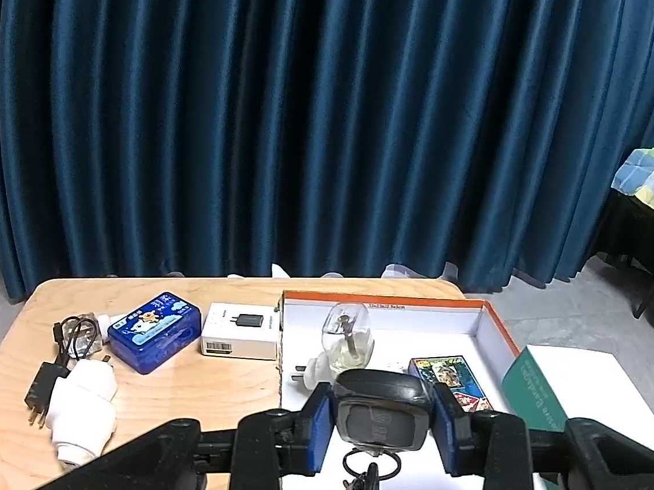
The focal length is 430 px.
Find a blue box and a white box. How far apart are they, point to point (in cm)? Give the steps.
Blue box: at (165, 324), depth ≈ 35.5 cm
White box: at (223, 337), depth ≈ 36.7 cm
Difference across the image ≈ 5.4 cm
Depth difference = 36.7 − 35.5 = 1.2 cm
Total distance = √(difference across the image² + depth difference²) = √(5.4² + 1.2²) = 5.5 cm
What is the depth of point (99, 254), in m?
0.90
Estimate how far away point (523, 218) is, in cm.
116.9
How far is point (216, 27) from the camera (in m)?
0.70
